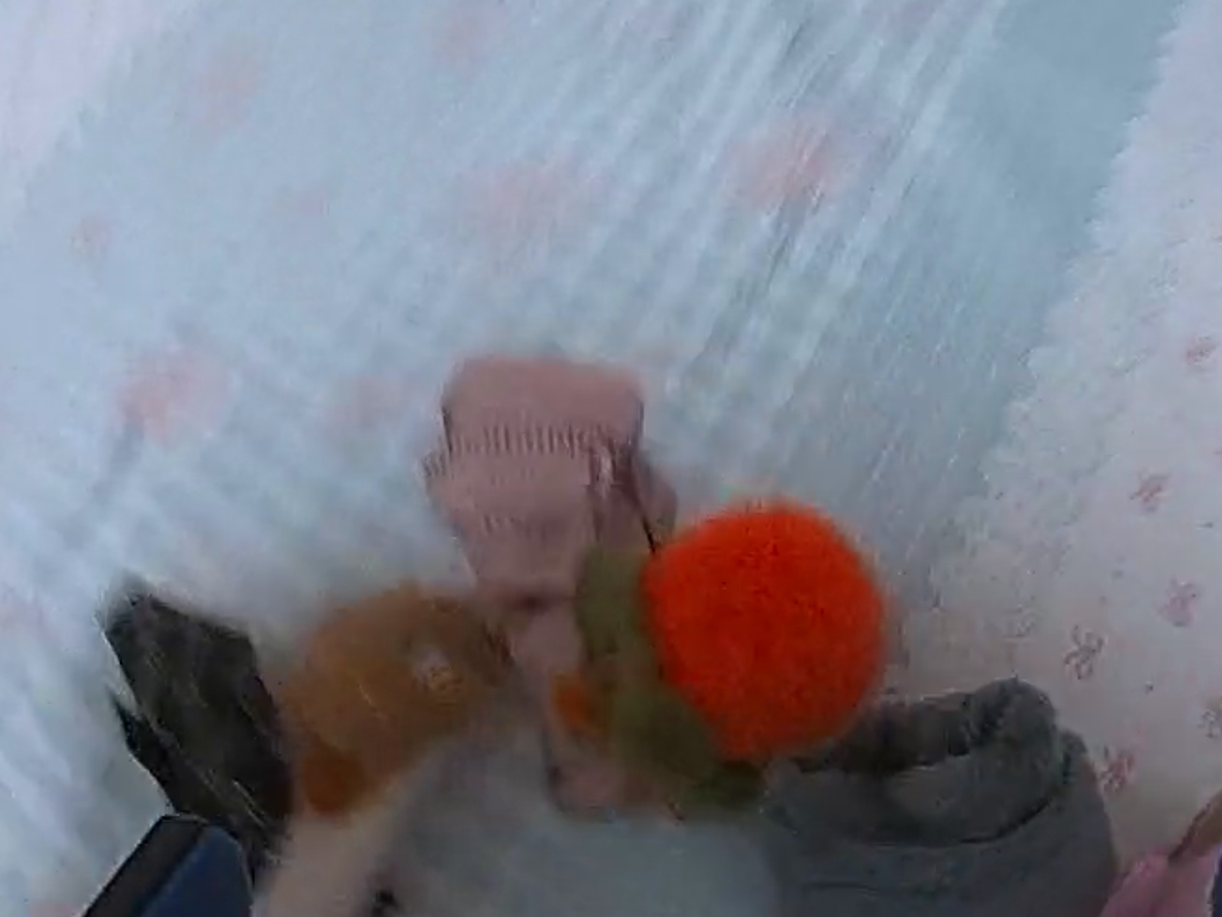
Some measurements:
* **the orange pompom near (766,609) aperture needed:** 6.3 cm
